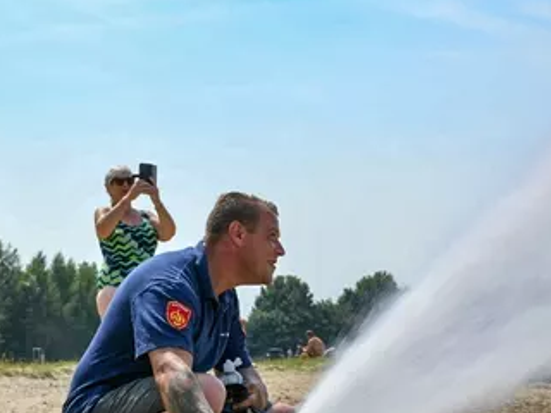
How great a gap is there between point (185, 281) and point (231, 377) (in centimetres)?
81

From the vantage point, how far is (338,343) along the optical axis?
636 centimetres

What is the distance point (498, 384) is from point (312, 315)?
7402 centimetres

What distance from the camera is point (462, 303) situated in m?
6.24

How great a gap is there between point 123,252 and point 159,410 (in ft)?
14.6

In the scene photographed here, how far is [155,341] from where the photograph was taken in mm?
4900

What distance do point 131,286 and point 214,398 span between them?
23.5 inches

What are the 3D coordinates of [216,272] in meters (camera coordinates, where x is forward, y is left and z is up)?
(5.29, 0.25, -0.28)

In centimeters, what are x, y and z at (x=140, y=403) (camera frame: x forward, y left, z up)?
(516, 57, -82)

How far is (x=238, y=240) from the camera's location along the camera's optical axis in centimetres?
525

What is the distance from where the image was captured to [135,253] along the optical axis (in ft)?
31.3

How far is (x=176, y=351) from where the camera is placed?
4.88 metres

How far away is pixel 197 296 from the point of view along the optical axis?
16.8 feet

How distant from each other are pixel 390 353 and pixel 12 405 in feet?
27.4

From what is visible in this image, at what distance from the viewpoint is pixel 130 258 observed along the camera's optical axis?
9.50 metres

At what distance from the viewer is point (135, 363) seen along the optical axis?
5.39m

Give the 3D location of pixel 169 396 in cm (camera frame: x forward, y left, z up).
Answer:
(468, 40, -72)
